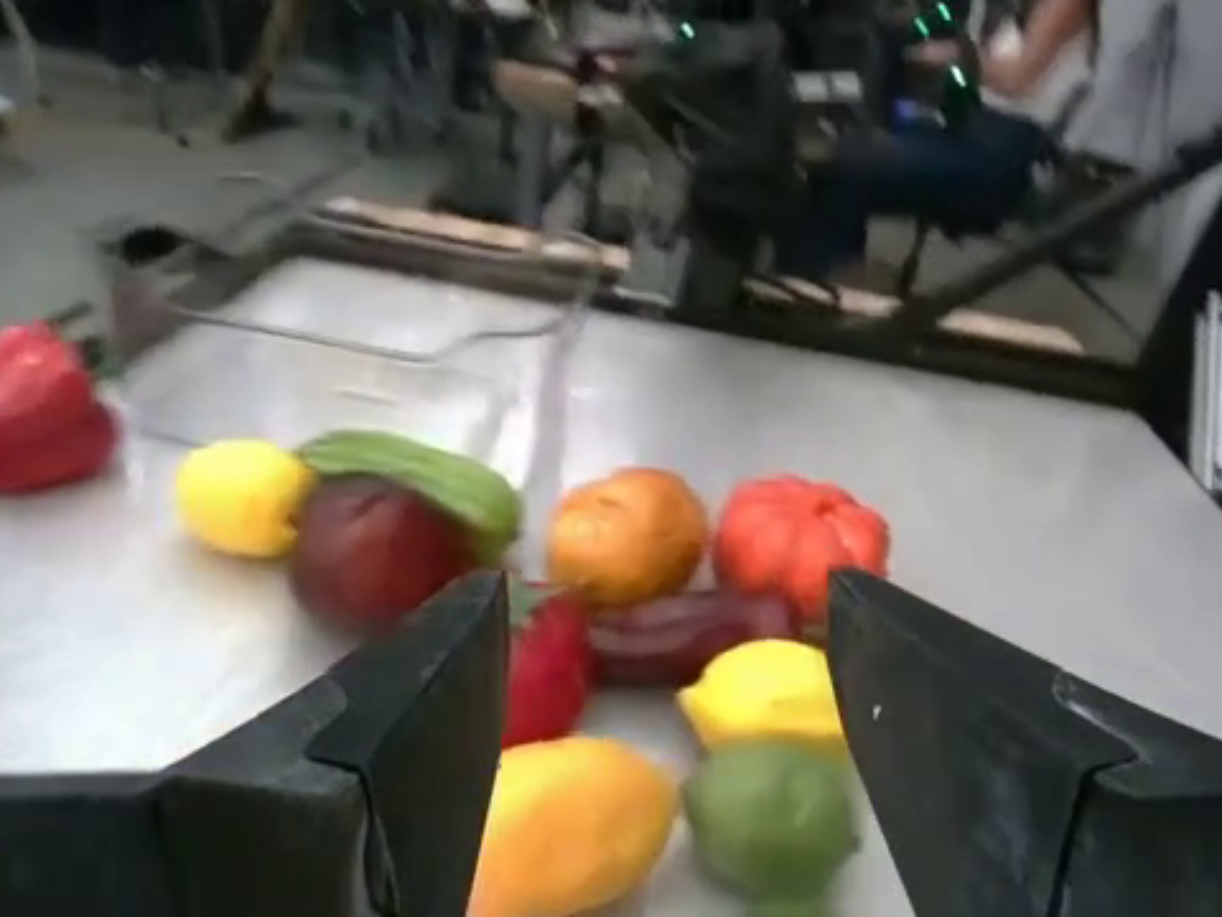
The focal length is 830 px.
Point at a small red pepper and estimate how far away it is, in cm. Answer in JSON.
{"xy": [19, 421], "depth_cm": 38.0}
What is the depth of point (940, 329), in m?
0.73
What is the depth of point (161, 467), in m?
0.44
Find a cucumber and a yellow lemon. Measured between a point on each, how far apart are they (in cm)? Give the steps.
Cucumber: pixel (462, 485), depth ≈ 39.2 cm
Yellow lemon: pixel (245, 482), depth ≈ 37.1 cm
Gap in the image plane ≈ 9.5 cm
Depth gap = 39.2 - 37.1 = 2.1 cm
Total distance = sqrt(gap in the image plane^2 + depth gap^2) = sqrt(9.5^2 + 2.1^2) = 9.7 cm
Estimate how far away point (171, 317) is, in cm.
56.8
